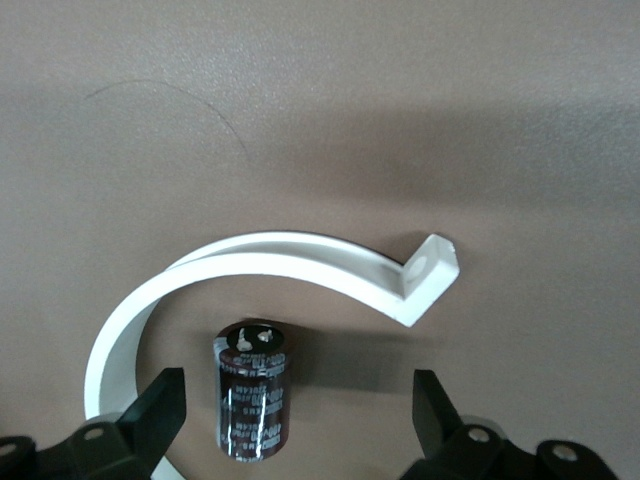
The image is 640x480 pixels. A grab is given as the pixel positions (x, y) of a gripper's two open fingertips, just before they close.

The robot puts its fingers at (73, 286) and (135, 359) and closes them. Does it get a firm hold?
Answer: No

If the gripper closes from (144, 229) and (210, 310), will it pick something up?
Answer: Yes

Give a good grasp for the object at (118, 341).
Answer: [[199, 216], [239, 288]]

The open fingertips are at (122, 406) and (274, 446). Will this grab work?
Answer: No

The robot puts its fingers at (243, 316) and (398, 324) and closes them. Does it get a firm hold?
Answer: No

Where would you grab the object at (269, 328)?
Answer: [[205, 368], [322, 383]]

